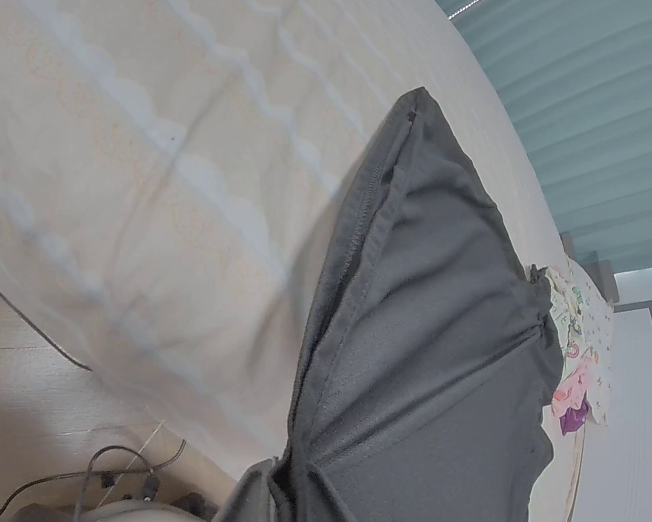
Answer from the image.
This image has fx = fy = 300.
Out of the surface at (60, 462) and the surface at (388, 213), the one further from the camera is the surface at (60, 462).
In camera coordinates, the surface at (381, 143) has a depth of 233 mm.
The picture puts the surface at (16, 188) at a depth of 90 mm.
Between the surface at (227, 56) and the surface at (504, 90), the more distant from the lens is the surface at (504, 90).
